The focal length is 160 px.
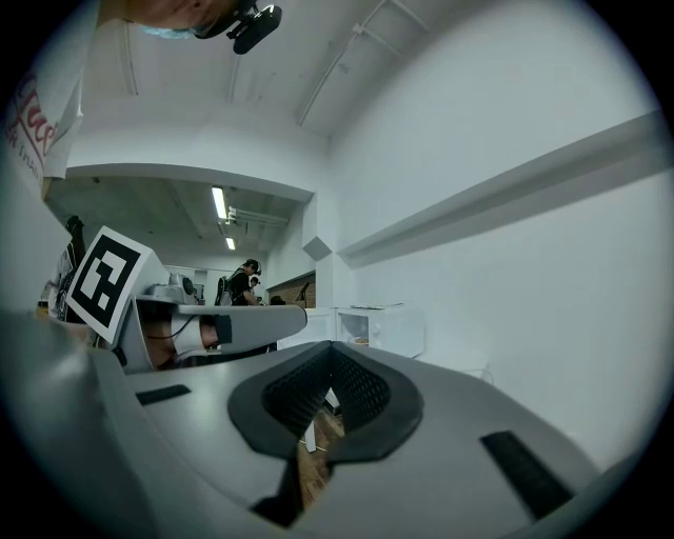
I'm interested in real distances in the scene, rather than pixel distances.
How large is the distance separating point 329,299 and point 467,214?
1.184m

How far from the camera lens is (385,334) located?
59.4cm

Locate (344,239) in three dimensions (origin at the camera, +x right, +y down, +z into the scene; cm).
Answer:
(7.7, -22.7, 132.5)

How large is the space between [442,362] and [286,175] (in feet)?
6.346

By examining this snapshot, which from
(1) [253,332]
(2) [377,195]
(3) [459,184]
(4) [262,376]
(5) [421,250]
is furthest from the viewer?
(2) [377,195]

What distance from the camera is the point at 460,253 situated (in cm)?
67.4

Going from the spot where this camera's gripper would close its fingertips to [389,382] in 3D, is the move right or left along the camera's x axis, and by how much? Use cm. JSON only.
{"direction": "right", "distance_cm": 3.1}

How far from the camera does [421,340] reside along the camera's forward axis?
0.723m

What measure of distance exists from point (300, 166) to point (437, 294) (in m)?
1.726

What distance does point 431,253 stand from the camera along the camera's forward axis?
2.693 feet

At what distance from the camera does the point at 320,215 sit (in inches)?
57.17

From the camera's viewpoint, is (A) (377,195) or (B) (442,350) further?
(A) (377,195)

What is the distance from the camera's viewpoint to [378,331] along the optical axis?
2.044ft

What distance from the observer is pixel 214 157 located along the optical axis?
1.112 metres

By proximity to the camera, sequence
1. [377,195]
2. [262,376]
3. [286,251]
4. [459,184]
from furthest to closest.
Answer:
[286,251] > [377,195] > [459,184] > [262,376]

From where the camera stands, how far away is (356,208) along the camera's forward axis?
3.979 ft

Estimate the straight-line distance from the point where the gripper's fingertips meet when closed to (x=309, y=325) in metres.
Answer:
0.846

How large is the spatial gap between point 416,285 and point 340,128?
197.9 centimetres

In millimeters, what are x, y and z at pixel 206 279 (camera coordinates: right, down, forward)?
(-4537, 462, 4714)

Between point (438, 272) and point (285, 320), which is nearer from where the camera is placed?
point (285, 320)

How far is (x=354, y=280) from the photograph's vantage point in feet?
4.674

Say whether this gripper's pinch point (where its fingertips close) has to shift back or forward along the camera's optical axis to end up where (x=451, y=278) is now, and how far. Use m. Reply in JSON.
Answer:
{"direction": "forward", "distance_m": 0.603}

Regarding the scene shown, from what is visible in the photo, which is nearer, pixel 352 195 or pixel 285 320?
pixel 285 320

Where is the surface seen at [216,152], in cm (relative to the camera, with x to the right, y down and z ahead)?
(-115.4, -110.8, 112.6)

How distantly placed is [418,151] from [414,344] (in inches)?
40.78

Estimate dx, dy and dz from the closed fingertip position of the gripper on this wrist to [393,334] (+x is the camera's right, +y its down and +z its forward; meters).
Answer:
(0.247, 0.230, 0.506)

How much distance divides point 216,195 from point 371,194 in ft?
9.592
